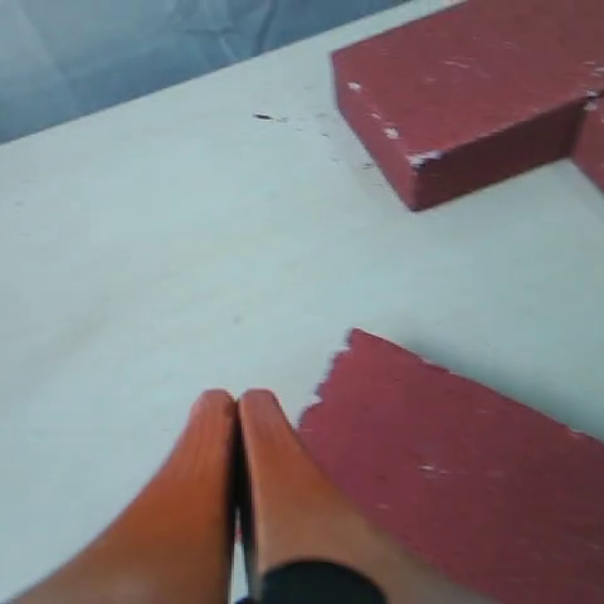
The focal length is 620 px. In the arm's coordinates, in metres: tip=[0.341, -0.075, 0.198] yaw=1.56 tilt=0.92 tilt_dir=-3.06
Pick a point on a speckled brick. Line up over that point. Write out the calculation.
Speckled brick: pixel (464, 97)
Spot straight below the gripper: (286, 574)
Error right in the image ~ 0.128 m
Error up in the image ~ 0.266 m
Image right, in the arm's axes = (cos(yaw), sin(yaw)) = (cos(1.56), sin(1.56)) = (0.011, 1.000)
Image up, in the arm's axes = (-sin(yaw), cos(yaw)) = (-1.000, 0.011)
Move = error right * image right + error up * image up = 0.128 * (0.011, 1.000) + 0.266 * (-1.000, 0.011) = (-0.265, 0.131) m
Goal = tip + move = (0.341, -0.075) + (-0.265, 0.131) = (0.076, 0.056) m
Length of the move = sqrt((-0.265)**2 + 0.131**2) = 0.296 m
Lined up before the move (within 0.02 m)? 0.296 >= 0.02, so no
